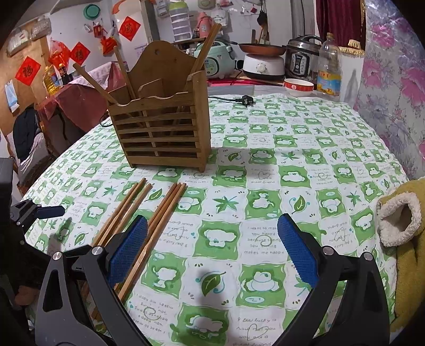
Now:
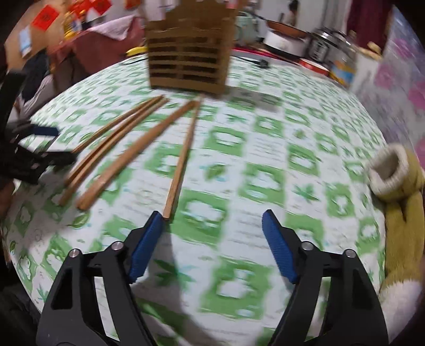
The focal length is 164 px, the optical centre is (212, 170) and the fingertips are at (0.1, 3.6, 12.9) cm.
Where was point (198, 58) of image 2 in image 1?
[171, 133]
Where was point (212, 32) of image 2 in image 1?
[178, 98]
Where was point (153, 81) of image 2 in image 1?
[130, 159]
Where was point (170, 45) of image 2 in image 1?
[137, 121]
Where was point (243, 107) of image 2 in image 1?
[232, 181]
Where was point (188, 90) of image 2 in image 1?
[170, 167]
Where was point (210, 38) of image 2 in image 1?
[177, 107]
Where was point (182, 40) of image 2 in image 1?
[148, 113]
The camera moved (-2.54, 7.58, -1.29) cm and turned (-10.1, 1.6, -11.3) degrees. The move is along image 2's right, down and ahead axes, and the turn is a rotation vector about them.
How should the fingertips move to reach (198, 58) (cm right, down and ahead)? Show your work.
In image 1: (171, 133)
Lens distortion: too large to triangulate
Estimated depth ≈ 21.2 cm
Right of the camera ≈ -2.2 cm
Down from the camera ≈ -17.4 cm
Offset = (right, down, depth) - fingertips = (-2.2, -17.4, 21.2) - (0.1, 3.6, 12.9) = (-2.3, -21.0, 8.3) cm
Between the fingers? no
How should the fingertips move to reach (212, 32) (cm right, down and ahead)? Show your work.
In image 1: (178, 98)
Lens distortion: too large to triangulate
Estimated depth ≈ 17.2 cm
Right of the camera ≈ -0.1 cm
Down from the camera ≈ -19.7 cm
Offset = (right, down, depth) - fingertips = (-0.1, -19.7, 17.2) - (0.1, 3.6, 12.9) = (-0.2, -23.3, 4.3) cm
Between the fingers? no
